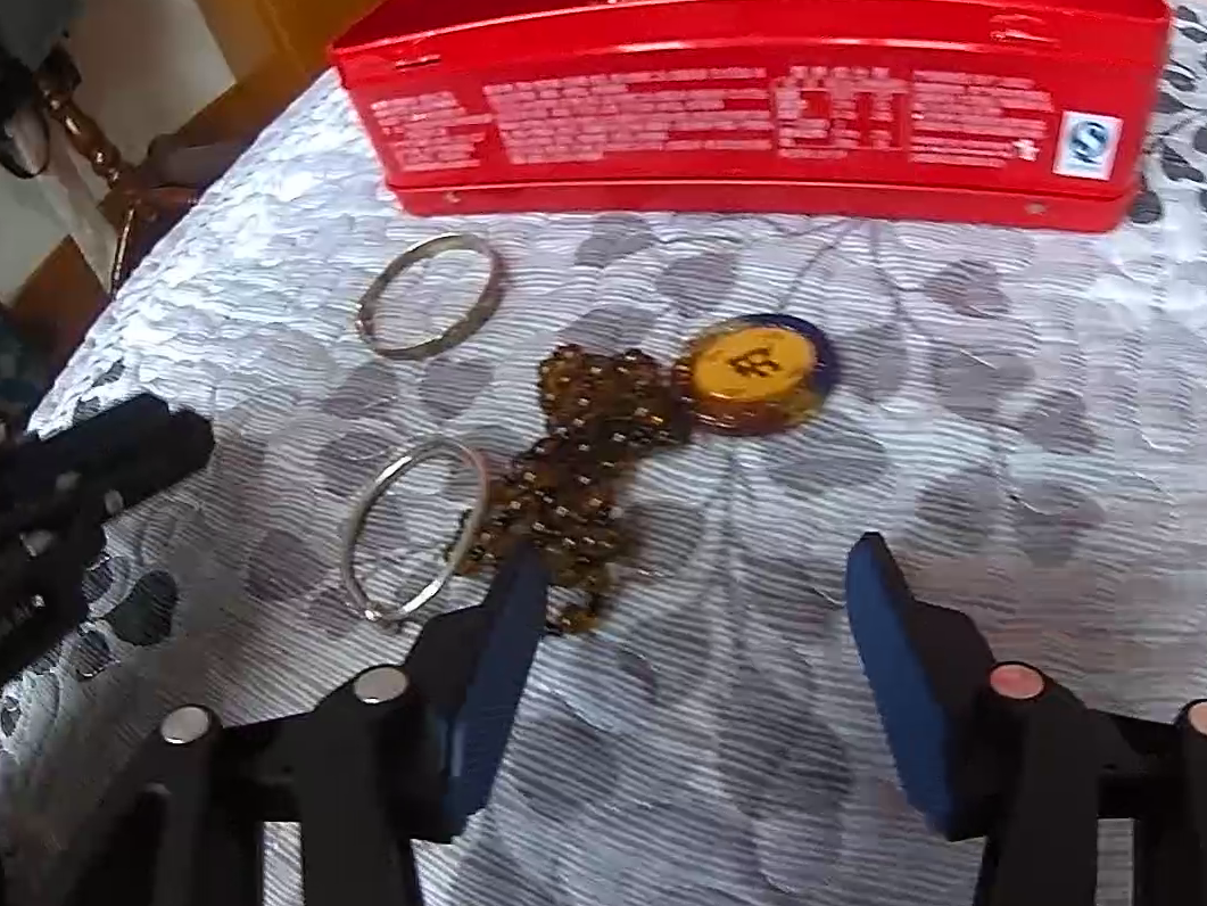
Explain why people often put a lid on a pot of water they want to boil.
A lid traps heat and steam, so the water boils sooner.

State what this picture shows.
A gripper with two blue-padded jaws reaches over a patterned cloth holding two bangles, a beaded item with a yellow disc, and a red container.

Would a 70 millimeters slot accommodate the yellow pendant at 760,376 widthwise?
yep

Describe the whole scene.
A pale, ridged cloth with a grey leaf pattern covers the surface, and a red container with white printing sits at the back. Two metallic bangles lie on the left beside a bunch of brown beads and a round piece with a yellow face. Dark gripper jaws with blue inner pads come in from the bottom, and some turned wood is visible at the upper left.

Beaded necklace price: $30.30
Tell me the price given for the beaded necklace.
The beaded necklace is priced at $30.30.

